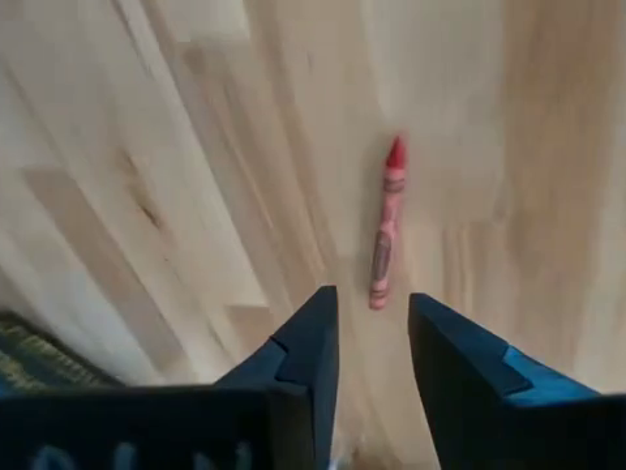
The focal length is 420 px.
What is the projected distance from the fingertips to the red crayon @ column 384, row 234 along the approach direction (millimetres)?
It's 91 mm.
